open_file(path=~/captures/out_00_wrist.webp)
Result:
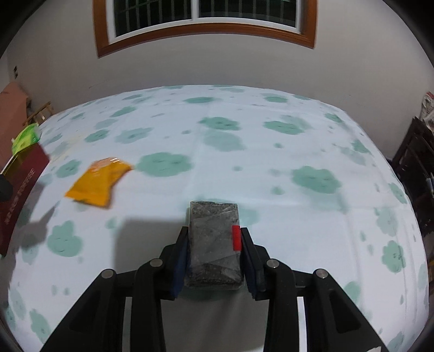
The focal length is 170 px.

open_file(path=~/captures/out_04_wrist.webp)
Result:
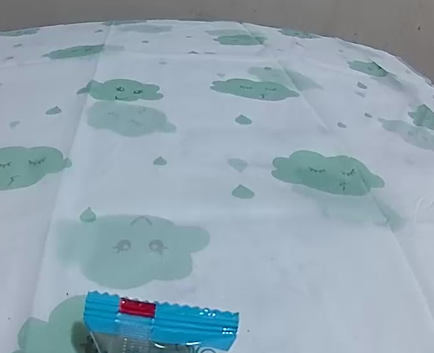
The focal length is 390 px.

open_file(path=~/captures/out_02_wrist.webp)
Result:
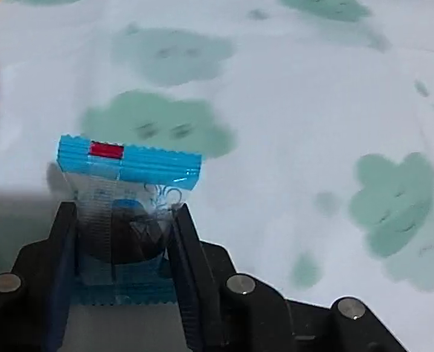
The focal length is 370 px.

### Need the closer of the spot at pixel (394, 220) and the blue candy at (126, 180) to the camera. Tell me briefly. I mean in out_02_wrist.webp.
The blue candy at (126, 180) is closer to the camera.

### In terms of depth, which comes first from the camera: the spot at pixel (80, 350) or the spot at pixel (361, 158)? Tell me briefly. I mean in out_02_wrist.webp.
the spot at pixel (80, 350)

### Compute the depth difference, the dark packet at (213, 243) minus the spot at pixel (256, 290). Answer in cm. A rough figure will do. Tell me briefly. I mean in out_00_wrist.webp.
Around 3 cm, I think.

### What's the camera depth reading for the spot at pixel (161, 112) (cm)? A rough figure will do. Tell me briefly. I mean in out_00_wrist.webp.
It's about 29 cm away.

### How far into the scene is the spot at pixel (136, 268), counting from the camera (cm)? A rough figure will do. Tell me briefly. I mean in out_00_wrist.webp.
The depth is 11 cm.

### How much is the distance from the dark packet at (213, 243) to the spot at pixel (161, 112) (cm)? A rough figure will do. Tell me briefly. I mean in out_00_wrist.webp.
I get 29 cm.

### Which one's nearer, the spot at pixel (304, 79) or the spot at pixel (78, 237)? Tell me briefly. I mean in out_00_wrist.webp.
The spot at pixel (78, 237) is nearer.

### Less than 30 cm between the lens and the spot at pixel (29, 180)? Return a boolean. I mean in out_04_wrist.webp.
true

